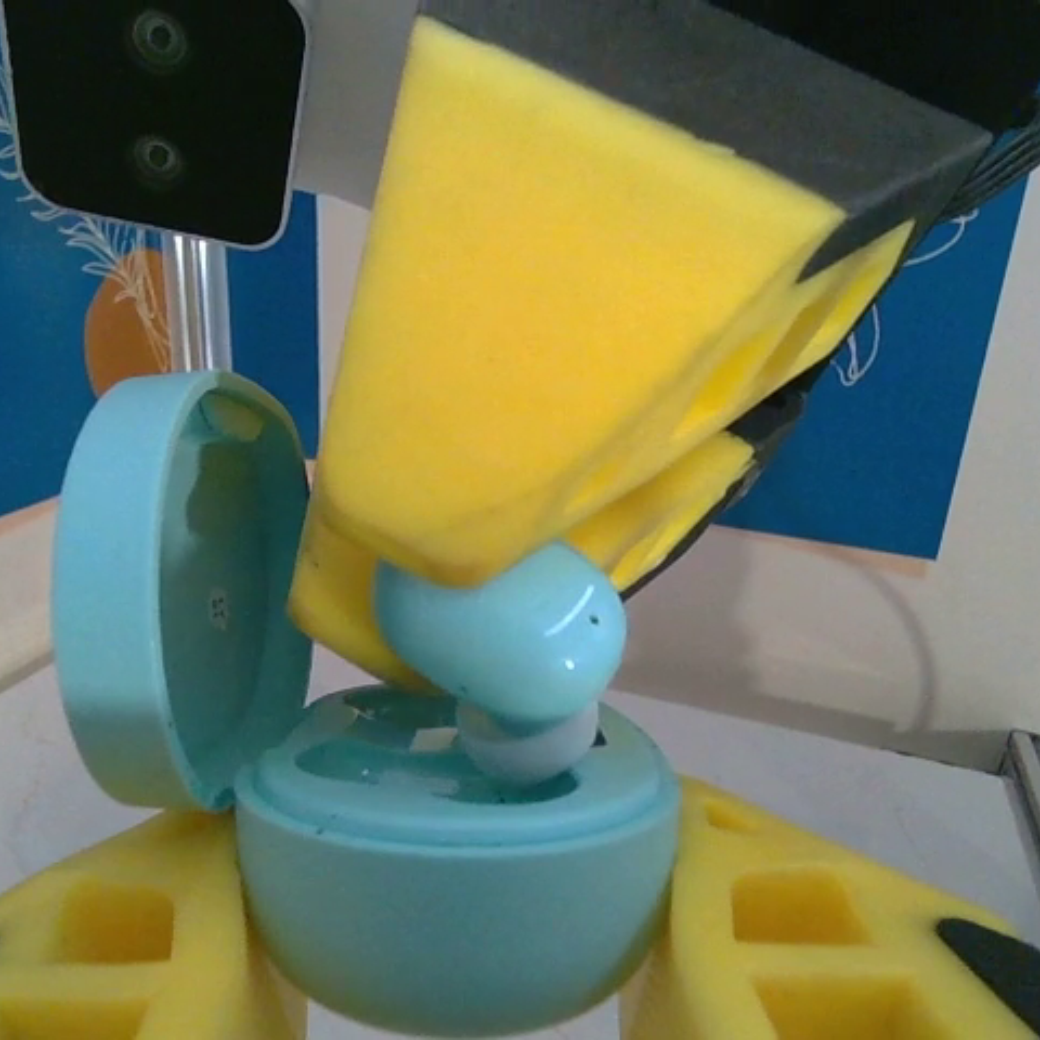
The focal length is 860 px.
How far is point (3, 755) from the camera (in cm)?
57.7
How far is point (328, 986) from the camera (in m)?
0.065
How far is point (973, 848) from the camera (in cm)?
52.0
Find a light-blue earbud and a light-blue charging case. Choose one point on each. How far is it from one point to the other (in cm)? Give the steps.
Light-blue earbud: pixel (503, 629), depth ≈ 6.1 cm
Light-blue charging case: pixel (449, 878), depth ≈ 6.0 cm
Gap in the image plane ≈ 1.8 cm
Depth gap = 6.1 - 6.0 = 0.1 cm
Straight-line distance = √(gap in the image plane² + depth gap²) = √(1.8² + 0.1²) = 1.8 cm
